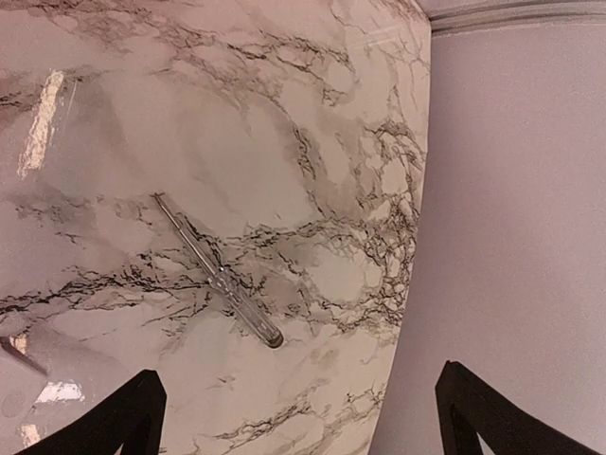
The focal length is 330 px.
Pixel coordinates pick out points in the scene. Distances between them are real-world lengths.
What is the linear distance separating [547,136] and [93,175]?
0.460m

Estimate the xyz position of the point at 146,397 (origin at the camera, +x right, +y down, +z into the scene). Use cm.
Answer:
(-4.5, 5.1, 8.1)

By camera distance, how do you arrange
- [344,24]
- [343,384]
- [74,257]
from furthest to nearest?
[343,384]
[344,24]
[74,257]

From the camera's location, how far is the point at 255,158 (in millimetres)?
203

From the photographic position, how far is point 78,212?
5.19 inches

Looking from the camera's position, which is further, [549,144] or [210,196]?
[549,144]

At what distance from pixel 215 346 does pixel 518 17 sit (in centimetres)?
54.9

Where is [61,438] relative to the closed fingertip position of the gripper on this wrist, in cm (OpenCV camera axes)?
(-5.6, -0.3, -4.4)

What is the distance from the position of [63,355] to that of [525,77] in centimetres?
54.9

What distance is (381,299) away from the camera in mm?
333

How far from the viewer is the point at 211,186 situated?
7.21 inches

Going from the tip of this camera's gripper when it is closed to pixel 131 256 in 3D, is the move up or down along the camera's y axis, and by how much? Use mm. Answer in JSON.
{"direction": "up", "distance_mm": 35}

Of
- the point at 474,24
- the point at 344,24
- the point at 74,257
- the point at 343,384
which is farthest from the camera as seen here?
the point at 474,24

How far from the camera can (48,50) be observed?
108mm

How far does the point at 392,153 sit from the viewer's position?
0.322 meters

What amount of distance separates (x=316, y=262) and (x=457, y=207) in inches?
9.67

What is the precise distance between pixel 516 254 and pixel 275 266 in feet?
0.988

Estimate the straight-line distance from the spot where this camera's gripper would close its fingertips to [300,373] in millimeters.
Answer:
176

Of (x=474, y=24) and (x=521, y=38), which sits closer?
(x=521, y=38)

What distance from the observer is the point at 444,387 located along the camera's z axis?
9.0 cm

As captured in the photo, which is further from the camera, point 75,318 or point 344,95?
point 344,95

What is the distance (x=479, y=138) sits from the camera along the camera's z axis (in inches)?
14.93

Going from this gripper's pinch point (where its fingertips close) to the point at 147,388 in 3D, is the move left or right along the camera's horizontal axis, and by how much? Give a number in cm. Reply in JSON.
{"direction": "left", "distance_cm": 4.7}

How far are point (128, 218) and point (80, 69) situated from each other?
0.262 ft

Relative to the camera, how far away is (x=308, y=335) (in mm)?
255

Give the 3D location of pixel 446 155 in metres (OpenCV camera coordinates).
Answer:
(0.207, -0.095, 0.410)

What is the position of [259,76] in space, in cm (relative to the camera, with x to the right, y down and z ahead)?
(-2.3, -9.7, 19.8)
